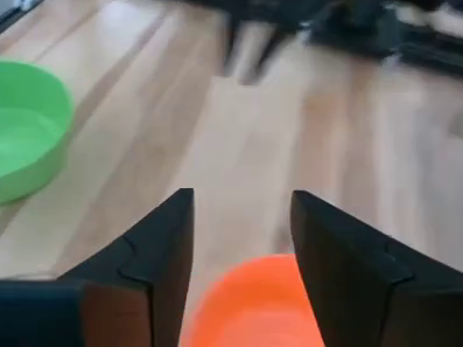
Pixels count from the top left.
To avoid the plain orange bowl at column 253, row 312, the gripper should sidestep left.
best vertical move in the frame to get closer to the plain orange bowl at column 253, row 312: down
